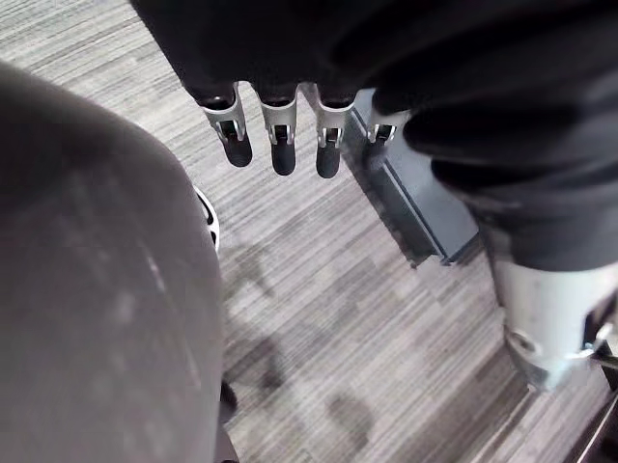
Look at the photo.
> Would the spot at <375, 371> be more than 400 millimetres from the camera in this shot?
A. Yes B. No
A.
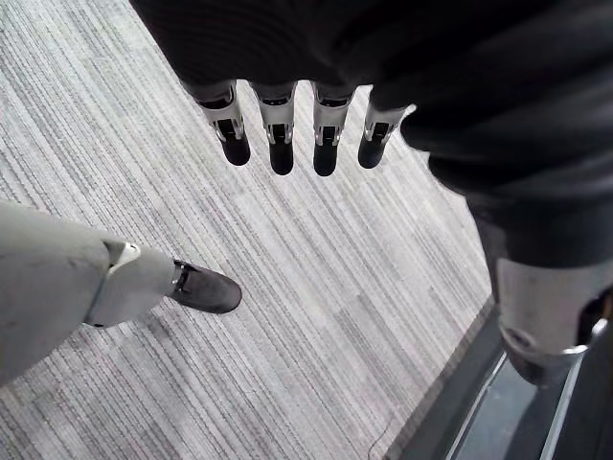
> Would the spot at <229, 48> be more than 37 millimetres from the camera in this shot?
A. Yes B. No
A.
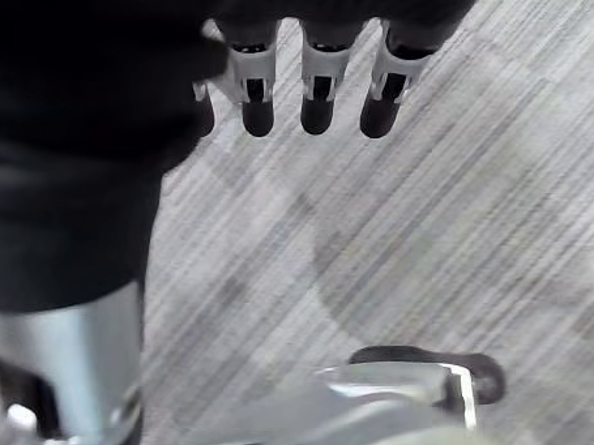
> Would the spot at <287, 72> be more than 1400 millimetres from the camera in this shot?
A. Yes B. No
B.
